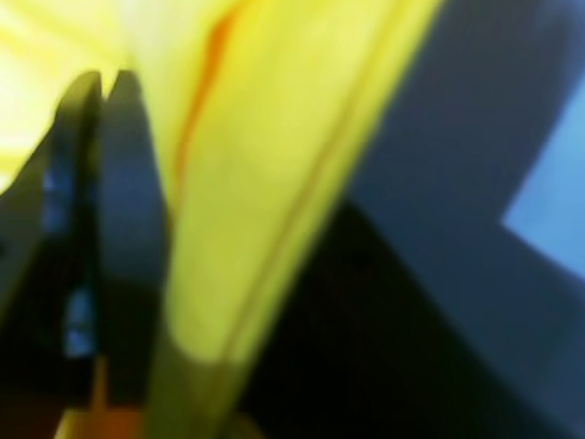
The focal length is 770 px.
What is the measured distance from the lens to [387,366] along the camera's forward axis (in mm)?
72

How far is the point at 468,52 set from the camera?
95 mm

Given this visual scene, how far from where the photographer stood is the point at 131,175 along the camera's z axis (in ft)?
0.295

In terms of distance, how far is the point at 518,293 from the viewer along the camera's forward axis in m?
0.103

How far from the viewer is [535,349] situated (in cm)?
10.4

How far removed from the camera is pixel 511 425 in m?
0.067

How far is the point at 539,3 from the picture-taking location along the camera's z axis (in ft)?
0.290

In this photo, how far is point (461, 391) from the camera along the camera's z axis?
71 mm
